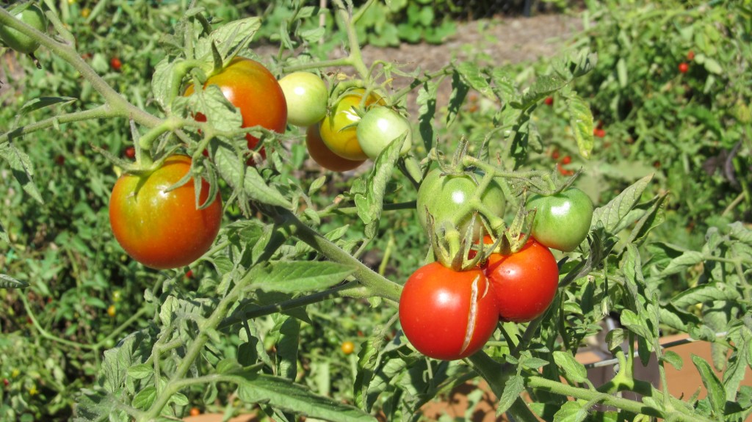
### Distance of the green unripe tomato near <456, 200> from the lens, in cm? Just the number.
37.8

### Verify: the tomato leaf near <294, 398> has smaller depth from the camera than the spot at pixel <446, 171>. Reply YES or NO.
YES

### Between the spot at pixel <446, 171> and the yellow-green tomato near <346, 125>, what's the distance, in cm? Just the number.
6.8

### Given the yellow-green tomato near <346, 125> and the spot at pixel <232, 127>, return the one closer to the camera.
spot at pixel <232, 127>

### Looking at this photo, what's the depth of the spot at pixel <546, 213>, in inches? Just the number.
15.1

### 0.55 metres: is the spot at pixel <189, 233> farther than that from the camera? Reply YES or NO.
NO

